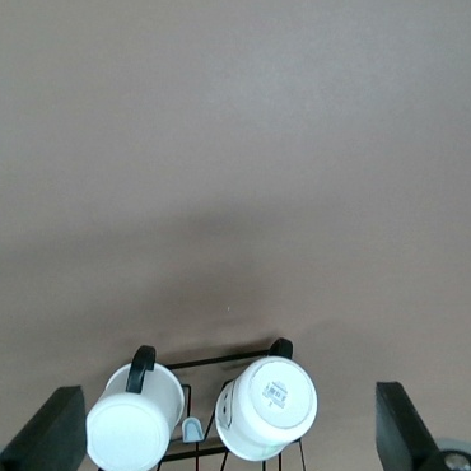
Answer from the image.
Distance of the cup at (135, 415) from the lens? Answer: From where the picture was taken, the cup at (135, 415) is about 19.1 inches away.
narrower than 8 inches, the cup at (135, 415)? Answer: Yes
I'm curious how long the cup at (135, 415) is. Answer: End to end, the cup at (135, 415) spans about 4.6 inches.
